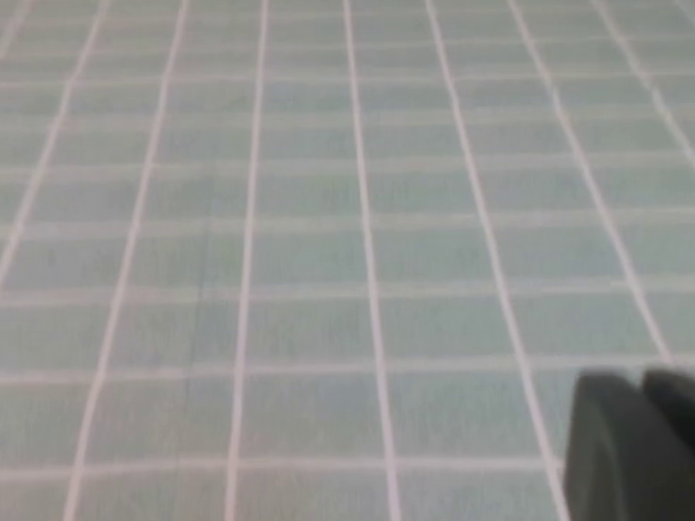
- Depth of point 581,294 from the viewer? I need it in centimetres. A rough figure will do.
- About 33 centimetres
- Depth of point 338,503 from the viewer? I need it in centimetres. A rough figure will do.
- About 26 centimetres
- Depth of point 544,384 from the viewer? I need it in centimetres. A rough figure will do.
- About 30 centimetres
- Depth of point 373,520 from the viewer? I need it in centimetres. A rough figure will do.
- About 25 centimetres
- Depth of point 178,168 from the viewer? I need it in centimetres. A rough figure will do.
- About 40 centimetres
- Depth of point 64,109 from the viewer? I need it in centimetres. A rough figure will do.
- About 44 centimetres
